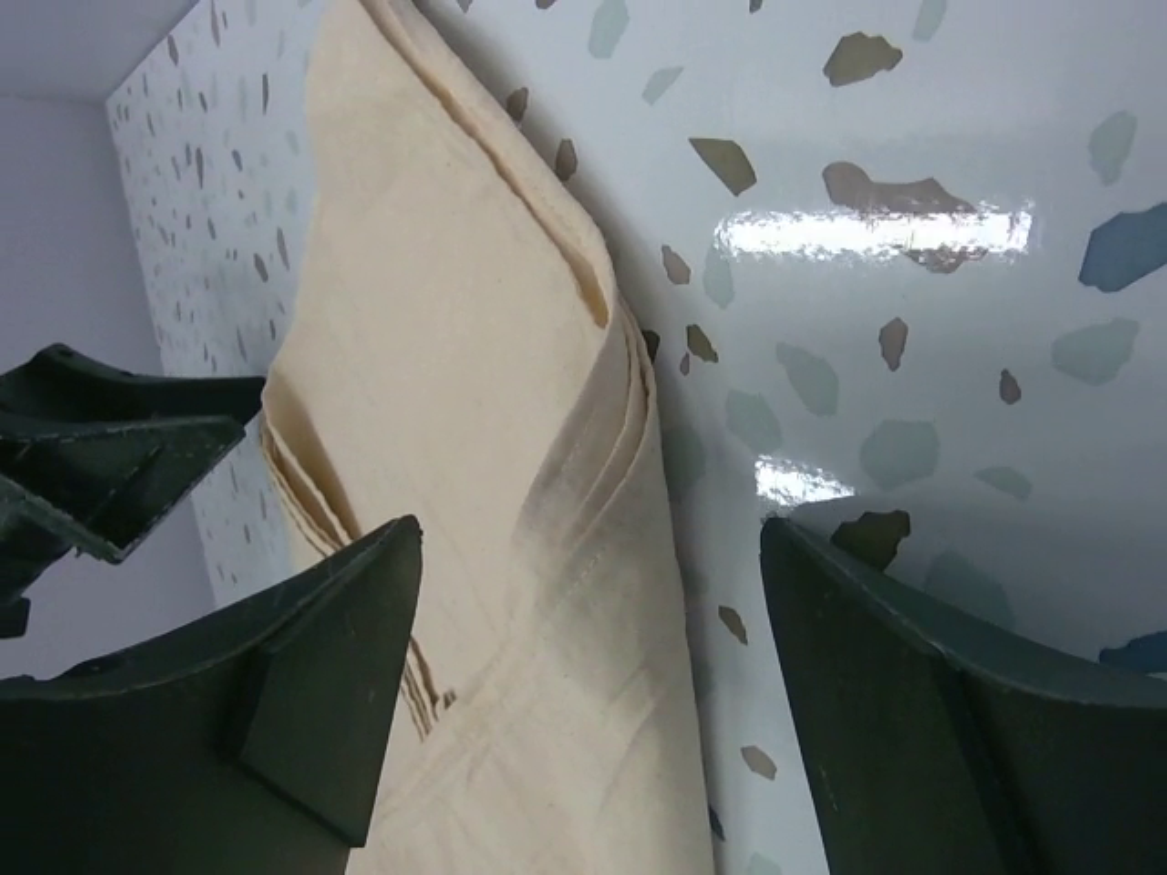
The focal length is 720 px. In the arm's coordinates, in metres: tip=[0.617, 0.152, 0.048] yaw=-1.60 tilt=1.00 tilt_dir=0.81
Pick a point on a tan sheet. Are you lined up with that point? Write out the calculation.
Tan sheet: pixel (460, 383)
Where the gripper would land, going straight down: (653, 514)
Gap right in the picture ≈ -0.092 m
Gap up in the picture ≈ 0.015 m
Picture right, in the arm's axes = (cos(yaw), sin(yaw)) = (cos(-1.60), sin(-1.60)) = (-0.029, -1.000)
Picture up, in the arm's axes = (-sin(yaw), cos(yaw)) = (1.000, -0.029)
Move = gap right × picture right + gap up × picture up = -0.092 × (-0.029, -1.000) + 0.015 × (1.000, -0.029) = (0.018, 0.092) m
Goal = tip + move = (0.617, 0.152) + (0.018, 0.092) = (0.635, 0.244) m
Length of the move = √(0.018² + 0.092²) = 0.094 m
Lined up (within 0.02 m)? 0.094 ≥ 0.02, so no
